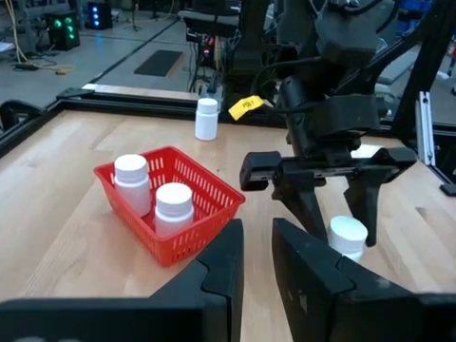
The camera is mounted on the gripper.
Q: Determine the physical width of the smooth round cap at pixel (130, 162). No need to be exact.
A: The width across the smooth round cap at pixel (130, 162) works out to 3 centimetres.
Q: Can you measure the smooth round cap at pixel (130, 162) to the red basket at pixel (212, 193)? No need to be exact.
A: The Euclidean distance from the smooth round cap at pixel (130, 162) to the red basket at pixel (212, 193) measures 10 centimetres.
